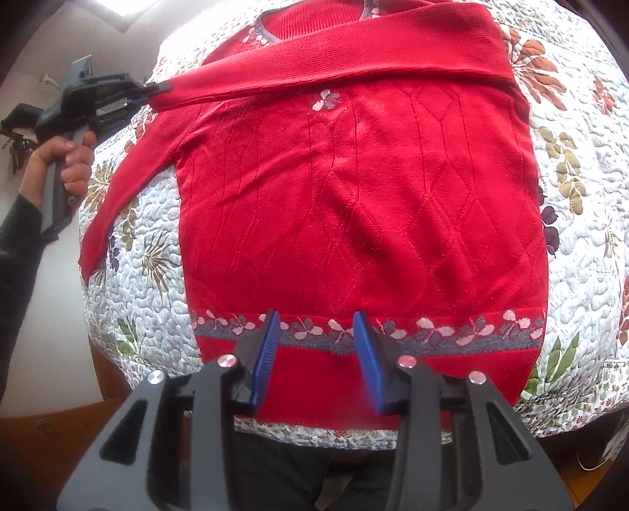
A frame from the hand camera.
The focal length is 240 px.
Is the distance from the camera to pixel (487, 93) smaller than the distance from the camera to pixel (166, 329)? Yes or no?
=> Yes
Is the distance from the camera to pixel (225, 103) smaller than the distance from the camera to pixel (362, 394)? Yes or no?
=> No
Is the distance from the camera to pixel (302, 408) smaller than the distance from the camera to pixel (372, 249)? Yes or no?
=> No
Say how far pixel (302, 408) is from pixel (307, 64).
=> ~36.1 cm
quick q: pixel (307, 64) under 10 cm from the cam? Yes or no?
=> No
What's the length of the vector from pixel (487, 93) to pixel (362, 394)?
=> ~31.1 cm
